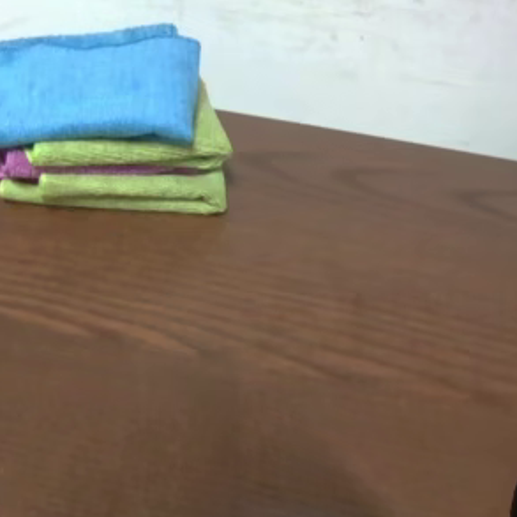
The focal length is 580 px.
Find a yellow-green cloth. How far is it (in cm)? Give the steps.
Location: (156, 193)
Endpoints: (2, 199), (224, 190)
Size in pixels = sqrt((224 - 2)^2 + (199 - 190)^2) = 222 px
Actual size ≈ 16.2 cm
Distance = focal length * actual size / size in pixels = 580 * 16.2 / 222 = 42.3 cm
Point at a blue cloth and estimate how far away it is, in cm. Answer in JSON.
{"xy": [96, 85], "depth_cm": 40.8}
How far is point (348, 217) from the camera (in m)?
0.47
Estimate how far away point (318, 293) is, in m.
0.39
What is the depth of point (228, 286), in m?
0.38
